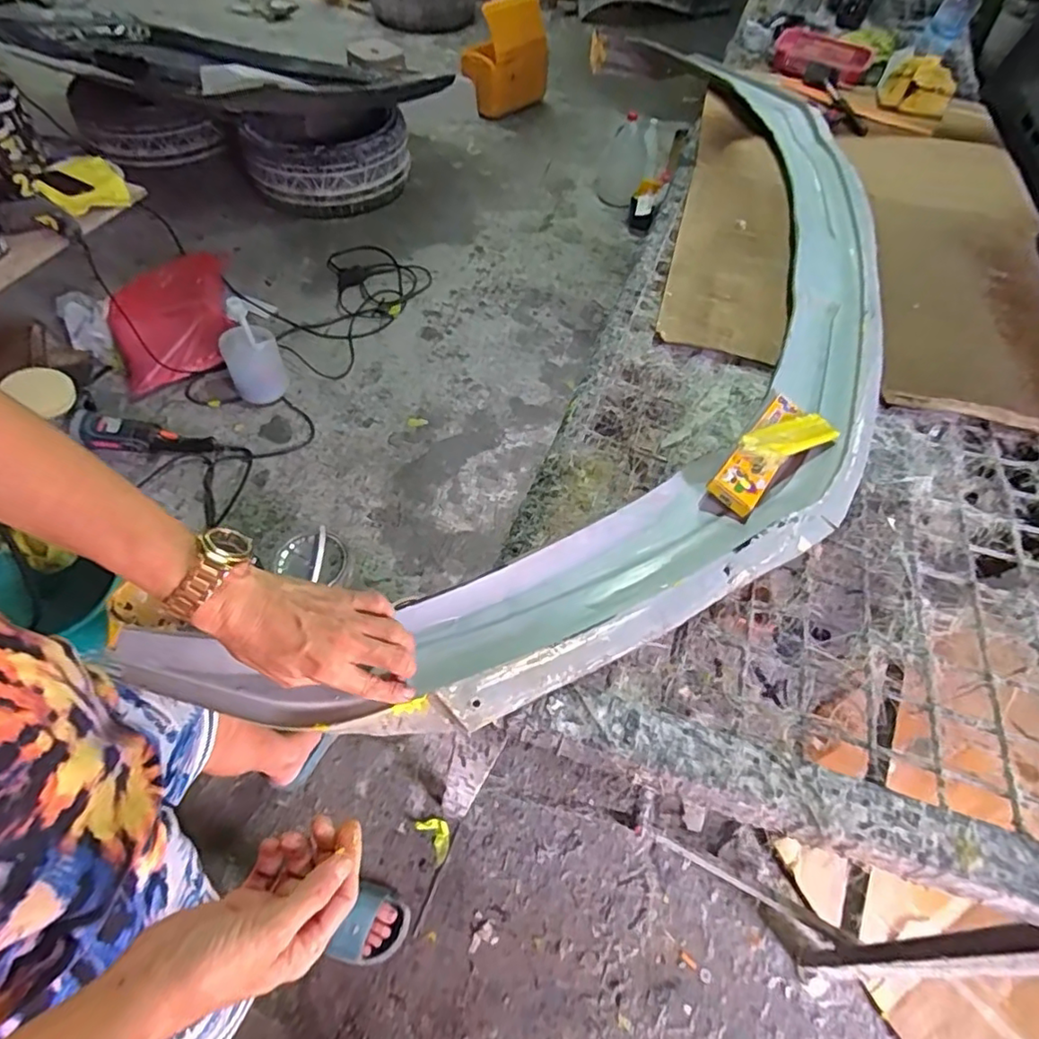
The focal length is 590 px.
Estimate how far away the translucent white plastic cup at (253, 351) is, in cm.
168.3
